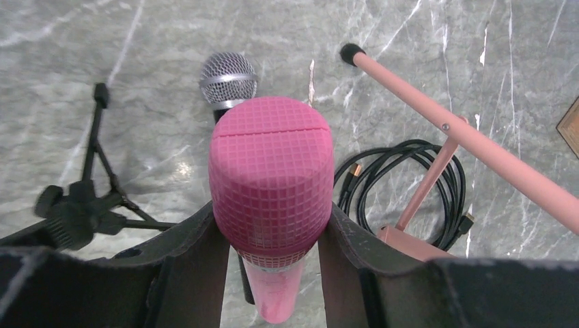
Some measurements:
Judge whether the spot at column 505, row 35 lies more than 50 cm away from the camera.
no
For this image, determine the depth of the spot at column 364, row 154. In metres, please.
Along the camera's viewing axis, the spot at column 364, row 154 is 0.321 m out.
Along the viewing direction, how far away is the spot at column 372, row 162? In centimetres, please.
The z-distance from the camera to the spot at column 372, row 162 is 33.3 cm.
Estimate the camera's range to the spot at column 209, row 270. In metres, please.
The z-distance from the camera to the spot at column 209, row 270 is 0.099 m.
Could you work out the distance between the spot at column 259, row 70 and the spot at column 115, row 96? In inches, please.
The spot at column 115, row 96 lies at a distance from the spot at column 259, row 70 of about 5.3 in.
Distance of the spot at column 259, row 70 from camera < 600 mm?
yes
